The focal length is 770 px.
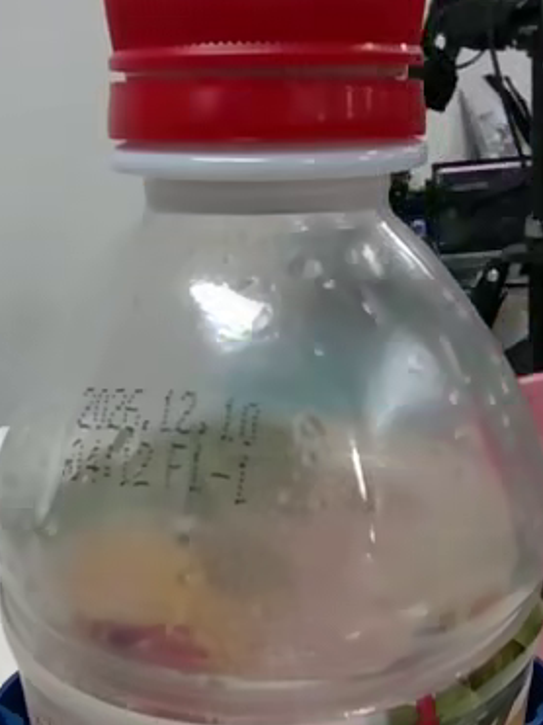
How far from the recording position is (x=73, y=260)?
1.60 m

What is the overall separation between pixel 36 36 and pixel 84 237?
38.2cm

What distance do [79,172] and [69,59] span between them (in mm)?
211

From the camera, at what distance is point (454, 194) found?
3.990 feet

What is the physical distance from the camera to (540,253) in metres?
0.89

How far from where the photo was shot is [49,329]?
5.221ft

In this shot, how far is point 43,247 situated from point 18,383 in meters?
0.28

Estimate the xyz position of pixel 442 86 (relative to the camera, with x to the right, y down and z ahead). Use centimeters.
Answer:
(21.8, -35.0, 99.6)

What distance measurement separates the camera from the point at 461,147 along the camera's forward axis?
97.58 inches

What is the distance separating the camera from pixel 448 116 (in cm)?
239.6

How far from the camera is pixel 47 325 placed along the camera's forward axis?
5.202 ft

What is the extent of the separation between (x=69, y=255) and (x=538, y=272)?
1.01m

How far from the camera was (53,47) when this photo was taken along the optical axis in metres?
1.49

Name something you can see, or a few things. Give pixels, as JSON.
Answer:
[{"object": "PET bottle", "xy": [274, 561]}]

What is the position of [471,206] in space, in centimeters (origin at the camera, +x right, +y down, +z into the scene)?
(31.8, -24.7, 123.3)
